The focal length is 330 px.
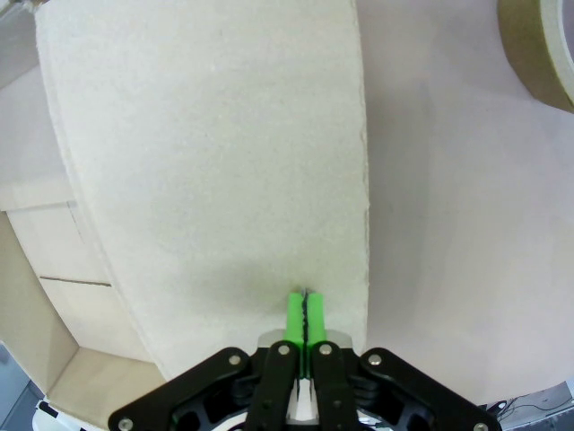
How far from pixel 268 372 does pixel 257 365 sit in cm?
1.0

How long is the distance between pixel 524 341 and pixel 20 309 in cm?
55.3

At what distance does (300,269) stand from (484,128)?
0.144 metres

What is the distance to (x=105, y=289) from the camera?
309mm

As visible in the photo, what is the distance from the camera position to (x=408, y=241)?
0.215m

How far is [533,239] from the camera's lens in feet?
0.630

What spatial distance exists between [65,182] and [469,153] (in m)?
0.321

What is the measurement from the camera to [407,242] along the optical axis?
0.706 feet

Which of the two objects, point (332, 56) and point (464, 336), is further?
point (464, 336)

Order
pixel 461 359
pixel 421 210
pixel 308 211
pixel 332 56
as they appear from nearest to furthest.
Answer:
pixel 332 56, pixel 308 211, pixel 421 210, pixel 461 359

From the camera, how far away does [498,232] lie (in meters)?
0.197

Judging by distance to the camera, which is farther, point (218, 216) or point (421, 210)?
point (421, 210)

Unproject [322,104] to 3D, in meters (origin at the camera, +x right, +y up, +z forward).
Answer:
(0.015, 0.041, 0.105)

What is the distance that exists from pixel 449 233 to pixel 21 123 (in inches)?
14.87

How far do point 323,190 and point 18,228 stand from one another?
376mm

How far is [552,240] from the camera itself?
188 mm

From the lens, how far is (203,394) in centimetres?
8.7

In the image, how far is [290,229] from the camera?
129 mm

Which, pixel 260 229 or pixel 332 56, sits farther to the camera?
pixel 260 229

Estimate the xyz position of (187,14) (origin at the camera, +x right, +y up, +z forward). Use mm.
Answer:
(-32, 72, 94)

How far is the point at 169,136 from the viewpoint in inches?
4.58

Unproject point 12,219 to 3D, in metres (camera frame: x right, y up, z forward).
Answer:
(-0.320, 0.006, 0.298)

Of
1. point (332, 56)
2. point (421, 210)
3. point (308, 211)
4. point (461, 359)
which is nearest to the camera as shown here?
point (332, 56)
